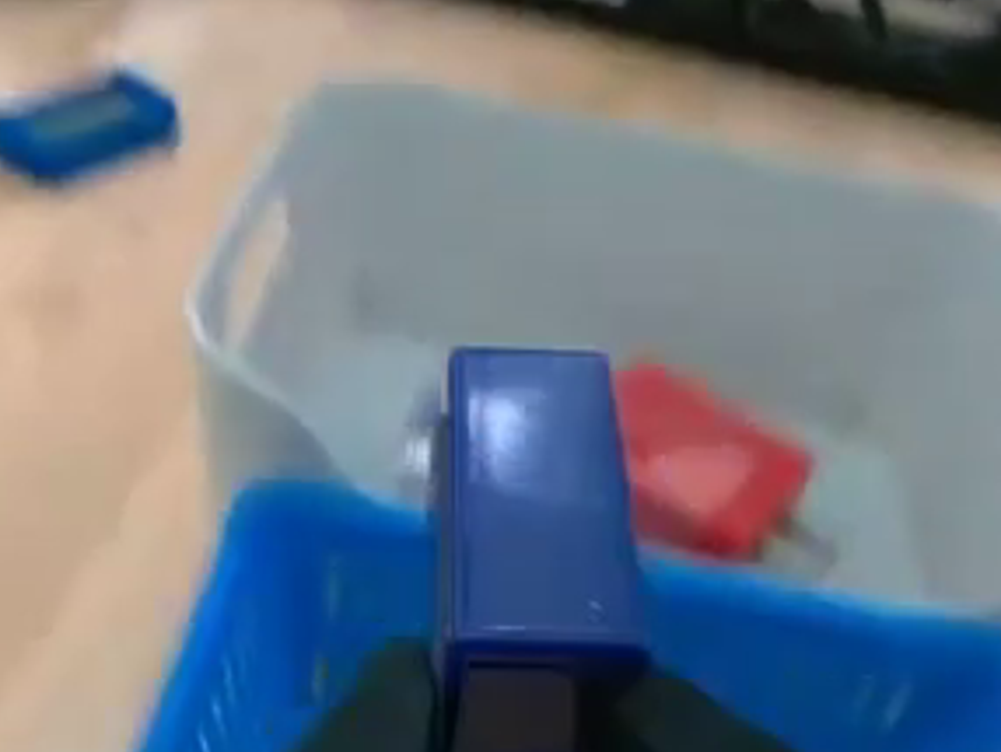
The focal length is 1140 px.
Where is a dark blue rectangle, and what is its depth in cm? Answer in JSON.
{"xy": [526, 554], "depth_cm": 10.0}
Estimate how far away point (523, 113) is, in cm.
29.8
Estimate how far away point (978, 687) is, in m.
0.21
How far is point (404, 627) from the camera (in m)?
0.22
